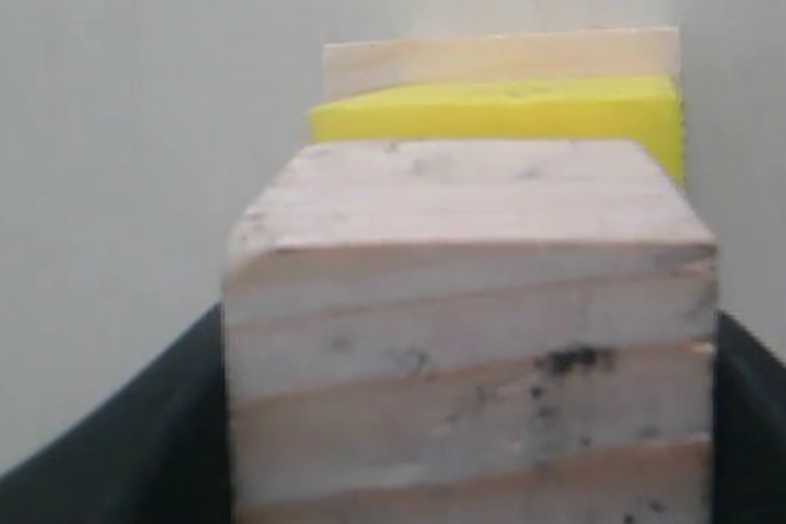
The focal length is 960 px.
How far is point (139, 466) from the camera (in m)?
0.078
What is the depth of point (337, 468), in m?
0.091
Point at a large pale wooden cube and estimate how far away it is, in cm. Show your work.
Position in the image: (468, 339)
Endpoints: (229, 387), (710, 387)
Size in pixels = 710 - 229 = 481 px
Real size: about 4.7 cm
Distance from the camera = focal length * real size / size in pixels = 960 * 4.7 / 481 = 9.4 cm
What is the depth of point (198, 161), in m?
0.310
